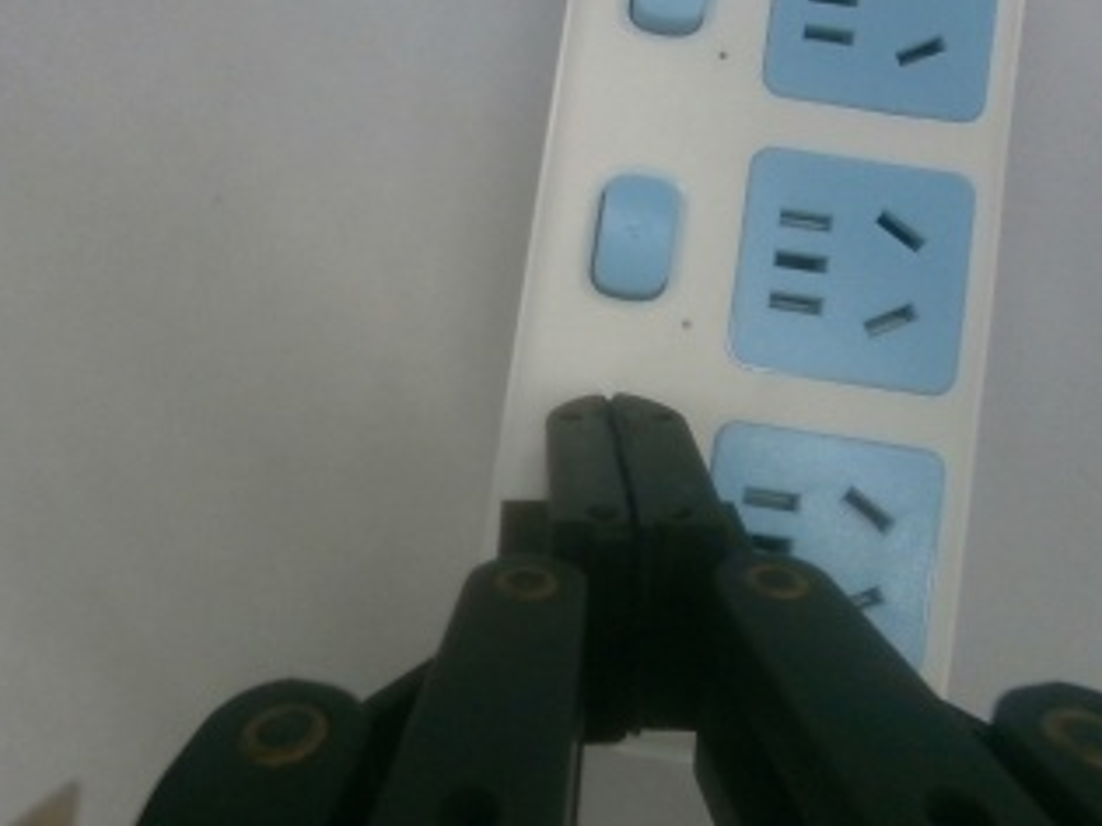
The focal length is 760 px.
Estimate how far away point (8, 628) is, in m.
0.14
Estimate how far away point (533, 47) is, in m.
0.15
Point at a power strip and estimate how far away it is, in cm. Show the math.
Position in the image: (767, 222)
Edge pixels: (526, 281), (984, 338)
Size in the image = sqrt((984 - 526)**2 + (338 - 281)**2) = 462 px
Actual size ~ 6.9 cm
Distance = focal length * actual size / size in the image = 760 * 6.9 / 462 = 11.4 cm
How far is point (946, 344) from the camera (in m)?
0.11
